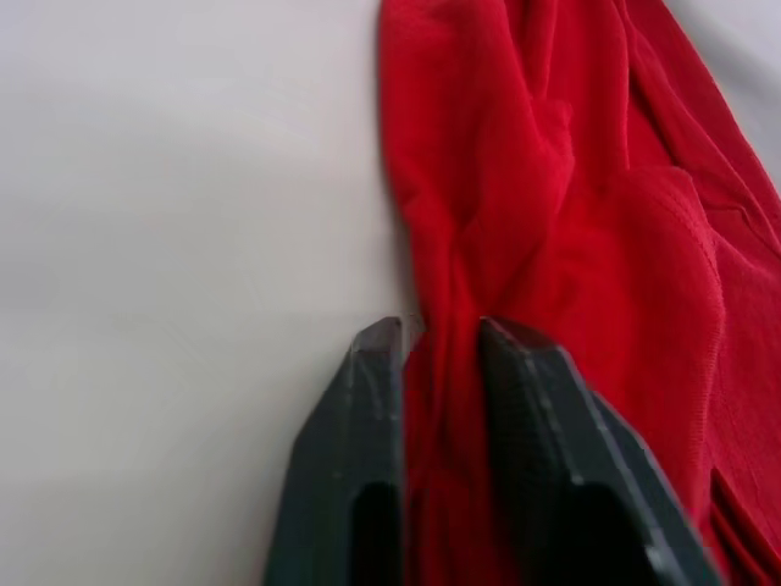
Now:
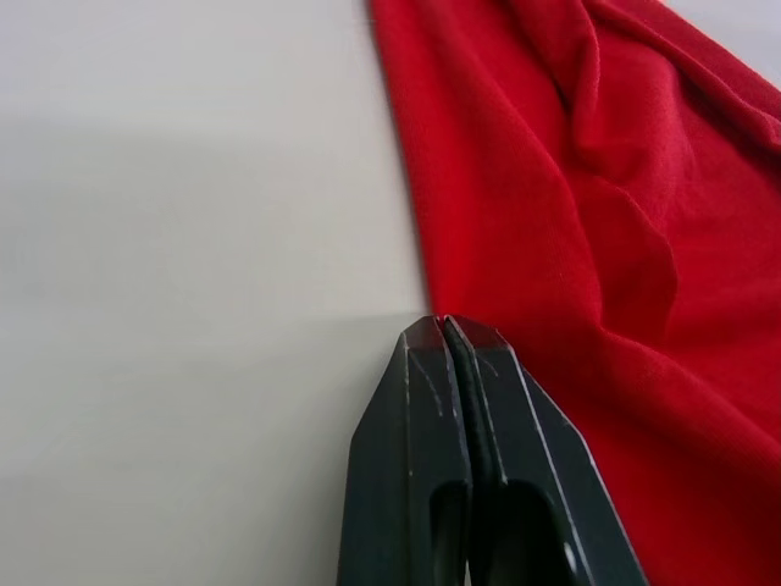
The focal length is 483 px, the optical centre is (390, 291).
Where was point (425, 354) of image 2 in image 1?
on the gripper
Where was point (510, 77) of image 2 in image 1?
out of view
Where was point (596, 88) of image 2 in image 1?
out of view
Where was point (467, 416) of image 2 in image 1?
on the gripper
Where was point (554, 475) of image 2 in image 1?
on the gripper
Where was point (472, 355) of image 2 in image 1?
on the gripper
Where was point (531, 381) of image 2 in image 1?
on the gripper
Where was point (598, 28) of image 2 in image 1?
out of view
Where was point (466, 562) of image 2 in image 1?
on the gripper
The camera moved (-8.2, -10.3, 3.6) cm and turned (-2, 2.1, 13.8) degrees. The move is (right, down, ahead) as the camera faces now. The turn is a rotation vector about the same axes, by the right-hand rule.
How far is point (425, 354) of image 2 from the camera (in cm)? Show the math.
Match in image 1: it moves with the camera, so can't triangulate
Estimated depth ~ 7.1 cm
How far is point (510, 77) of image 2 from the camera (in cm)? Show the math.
Match in image 1: out of view, so can't triangulate
Estimated depth ~ 15.2 cm
